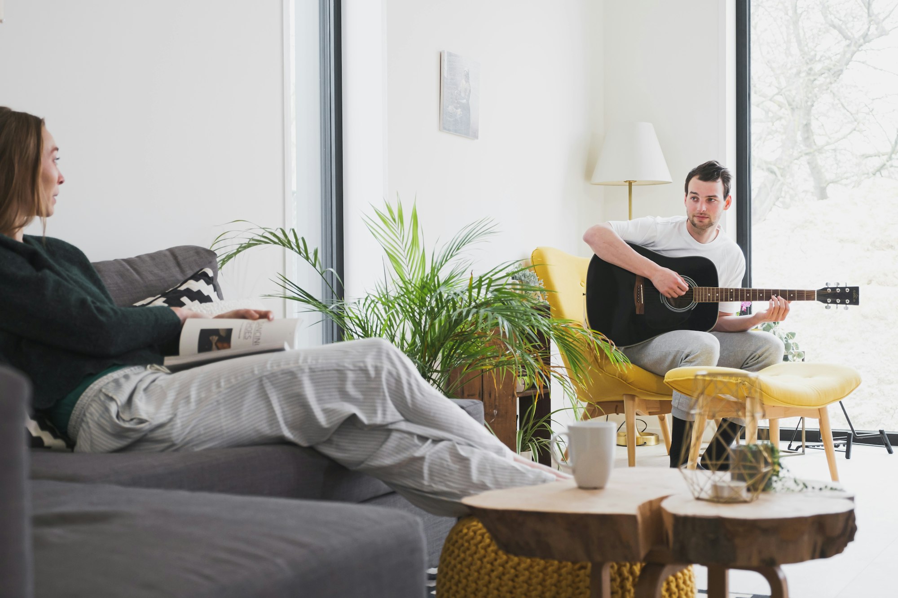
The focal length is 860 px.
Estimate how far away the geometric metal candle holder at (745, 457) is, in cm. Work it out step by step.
Opposite edges: (731, 371), (731, 502)
Real size ≈ 19.0 cm
Apparent size = 502 - 371 = 131 px
Depth = focal length * real size / apparent size = 860 * 19.0 / 131 = 124.7 cm
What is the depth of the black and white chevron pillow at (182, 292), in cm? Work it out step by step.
Opposite edges: (133, 305), (214, 285)
Real size ≈ 20.1 cm
Apparent size = sqrt((214 - 133)^2 + (305 - 285)^2) = 83 px
Depth = focal length * real size / apparent size = 860 * 20.1 / 83 = 208.3 cm
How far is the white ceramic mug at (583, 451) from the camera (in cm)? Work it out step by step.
Opposite edges: (583, 421), (583, 488)
Real size ≈ 10.1 cm
Apparent size = 488 - 421 = 67 px
Depth = focal length * real size / apparent size = 860 * 10.1 / 67 = 129.6 cm
